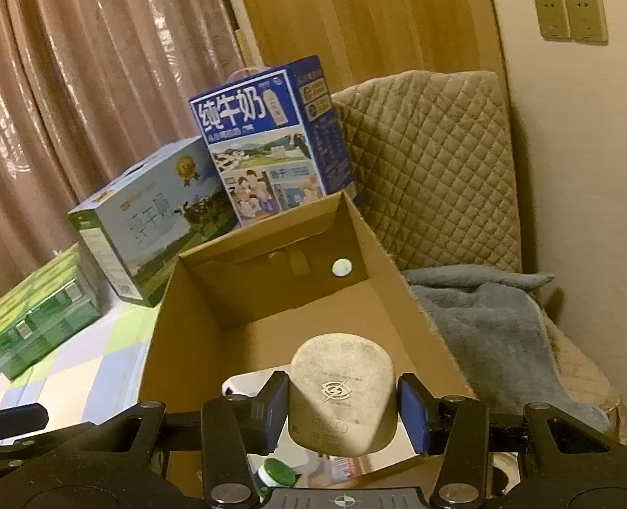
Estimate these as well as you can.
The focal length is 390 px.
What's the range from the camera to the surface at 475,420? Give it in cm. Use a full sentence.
The scene depth at the surface at 475,420 is 7.6 centimetres.
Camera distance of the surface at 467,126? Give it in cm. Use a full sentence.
The scene depth at the surface at 467,126 is 70.5 centimetres.
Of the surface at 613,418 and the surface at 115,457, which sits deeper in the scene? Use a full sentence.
As for the surface at 613,418 and the surface at 115,457, the farther away is the surface at 613,418.
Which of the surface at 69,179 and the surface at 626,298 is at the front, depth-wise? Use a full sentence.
Of the surface at 69,179 and the surface at 626,298, the shallower in depth is the surface at 626,298.
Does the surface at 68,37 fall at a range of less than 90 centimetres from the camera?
no
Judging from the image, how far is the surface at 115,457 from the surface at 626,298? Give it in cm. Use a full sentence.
The estimated distance from the surface at 626,298 to the surface at 115,457 is 82.0 centimetres.
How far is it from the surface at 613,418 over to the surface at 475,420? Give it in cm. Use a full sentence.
A straight line from the surface at 613,418 to the surface at 475,420 would be 71.5 centimetres long.
